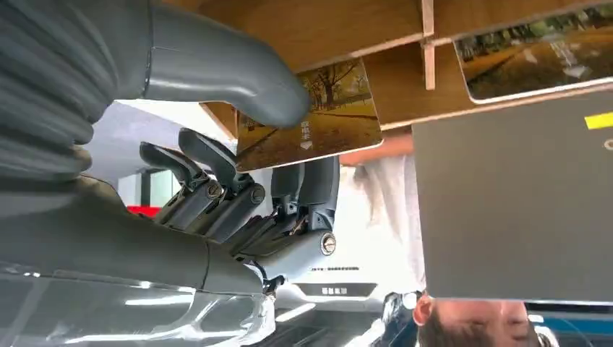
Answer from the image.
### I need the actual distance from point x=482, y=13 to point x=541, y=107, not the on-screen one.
236 mm

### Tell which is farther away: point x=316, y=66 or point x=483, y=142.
point x=483, y=142

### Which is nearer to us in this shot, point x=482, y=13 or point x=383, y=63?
point x=482, y=13

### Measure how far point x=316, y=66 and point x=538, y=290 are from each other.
246 mm

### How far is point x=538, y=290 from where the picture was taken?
243 mm

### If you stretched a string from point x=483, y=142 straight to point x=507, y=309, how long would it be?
303 mm

